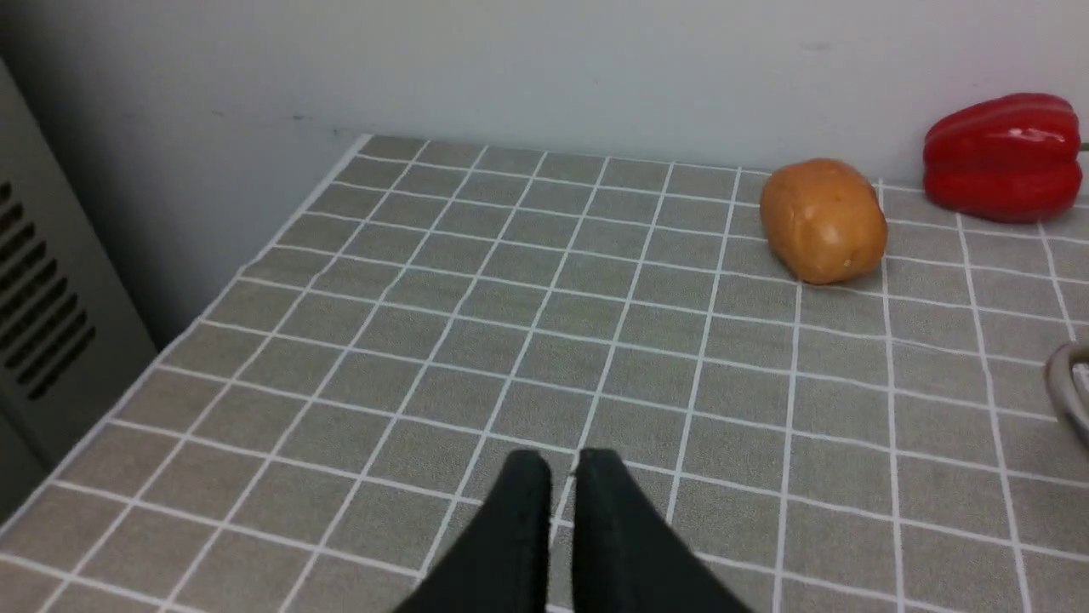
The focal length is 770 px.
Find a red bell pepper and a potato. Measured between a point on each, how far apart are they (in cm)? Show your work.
Red bell pepper: at (1003, 157), depth ≈ 44.3 cm
Potato: at (821, 219), depth ≈ 40.3 cm
Offset across the image ≈ 12.5 cm
Depth offset = 44.3 - 40.3 = 4.0 cm
Straight-line distance = sqrt(offset across the image^2 + depth offset^2) = sqrt(12.5^2 + 4.0^2) = 13.1 cm
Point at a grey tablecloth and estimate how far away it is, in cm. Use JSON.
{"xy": [477, 340], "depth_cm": 40.9}
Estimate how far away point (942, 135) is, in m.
0.463
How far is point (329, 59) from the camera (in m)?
0.553
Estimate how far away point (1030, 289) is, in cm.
42.8
